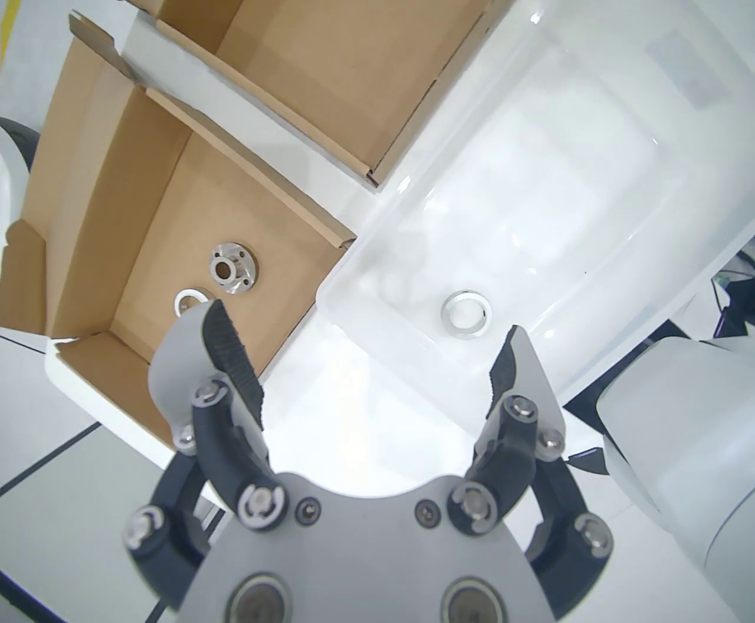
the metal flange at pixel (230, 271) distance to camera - 0.302 m
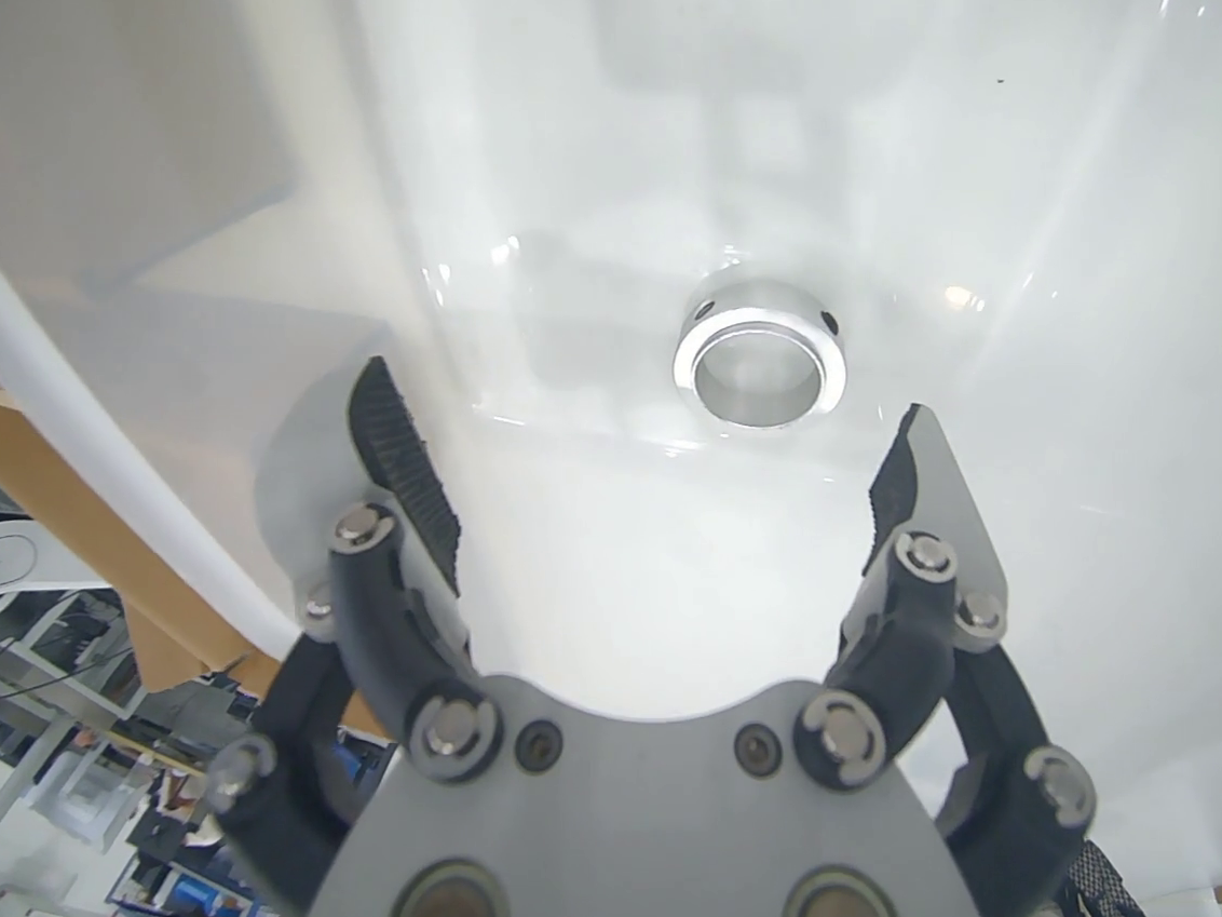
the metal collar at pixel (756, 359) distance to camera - 0.158 m
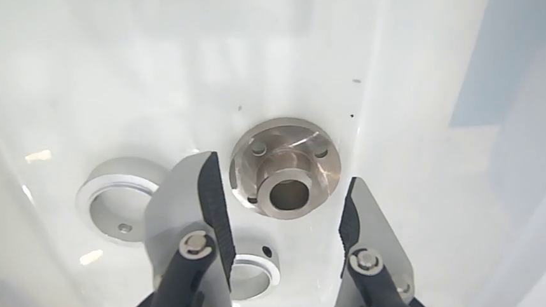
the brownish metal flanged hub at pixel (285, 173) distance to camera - 0.130 m
